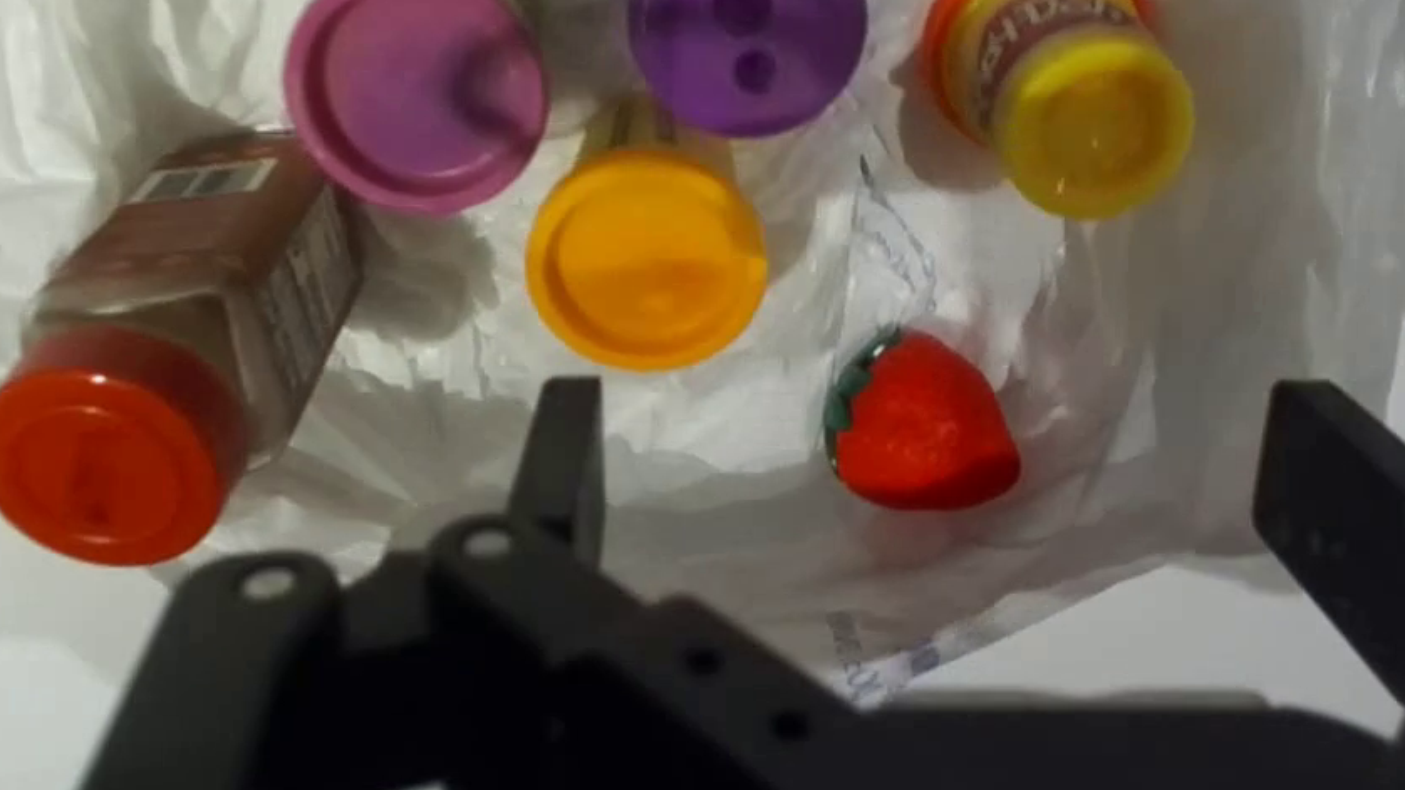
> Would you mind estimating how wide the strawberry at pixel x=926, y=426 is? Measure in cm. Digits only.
4.4
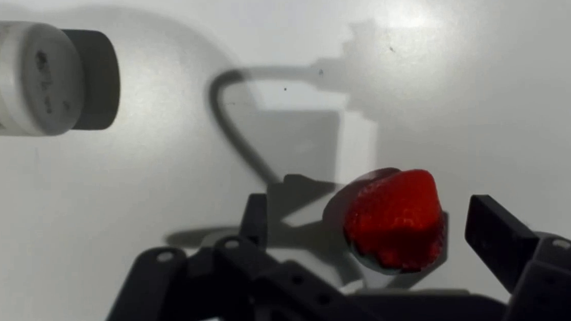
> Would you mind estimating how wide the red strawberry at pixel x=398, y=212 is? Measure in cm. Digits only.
4.4
